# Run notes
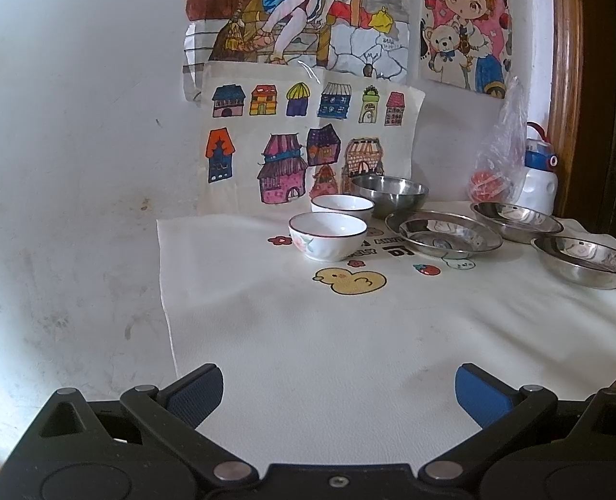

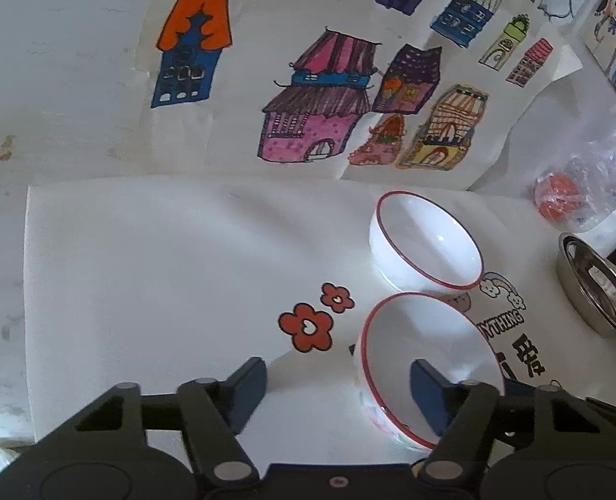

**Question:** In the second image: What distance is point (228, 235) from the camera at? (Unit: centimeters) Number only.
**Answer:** 22.2

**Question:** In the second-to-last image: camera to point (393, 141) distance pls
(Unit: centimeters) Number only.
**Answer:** 62.2

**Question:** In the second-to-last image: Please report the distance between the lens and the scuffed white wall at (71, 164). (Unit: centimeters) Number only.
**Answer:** 44.1

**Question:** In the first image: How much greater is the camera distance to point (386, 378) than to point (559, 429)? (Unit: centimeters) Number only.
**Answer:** 15.9

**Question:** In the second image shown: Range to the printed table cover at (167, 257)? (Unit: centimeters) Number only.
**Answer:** 19.5

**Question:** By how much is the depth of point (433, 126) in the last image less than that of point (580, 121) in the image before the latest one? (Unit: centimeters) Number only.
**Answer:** 28.1

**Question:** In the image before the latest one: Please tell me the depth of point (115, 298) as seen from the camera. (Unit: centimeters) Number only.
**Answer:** 53.8

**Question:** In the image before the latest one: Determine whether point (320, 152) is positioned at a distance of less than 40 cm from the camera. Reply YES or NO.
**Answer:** NO.

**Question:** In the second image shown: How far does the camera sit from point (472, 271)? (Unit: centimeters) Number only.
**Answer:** 23.8

